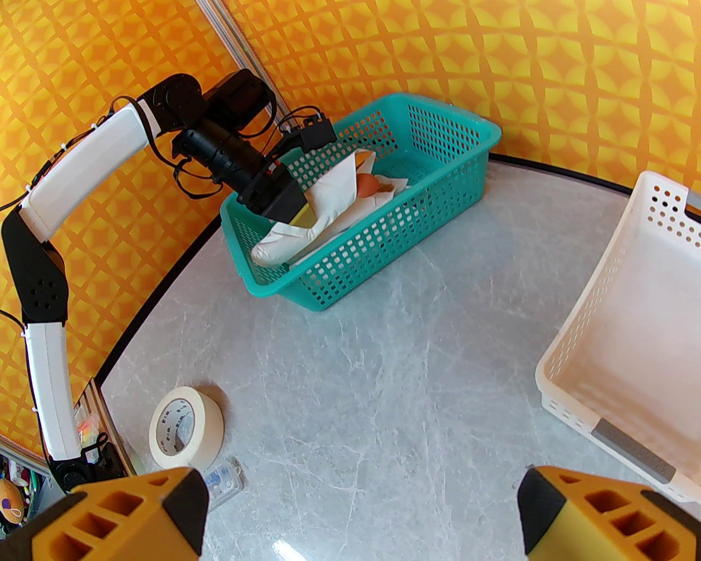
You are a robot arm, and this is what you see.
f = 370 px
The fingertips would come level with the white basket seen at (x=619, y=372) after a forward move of 15.6 centimetres.
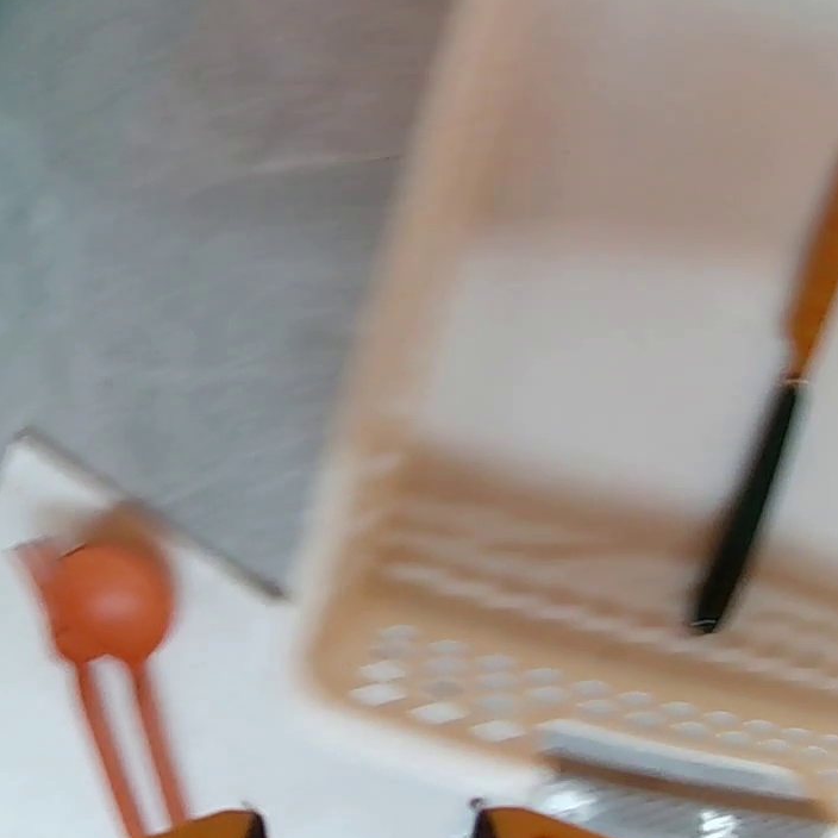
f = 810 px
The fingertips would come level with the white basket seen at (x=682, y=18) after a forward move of 21.3 centimetres.
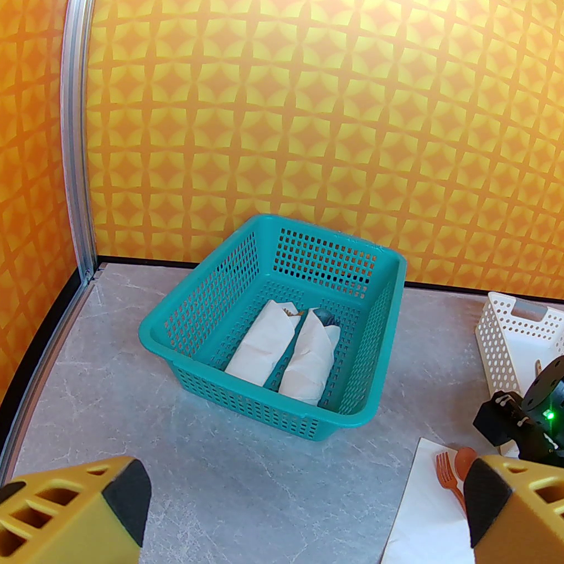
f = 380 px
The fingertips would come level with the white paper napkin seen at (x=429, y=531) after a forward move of 10.3 centimetres.
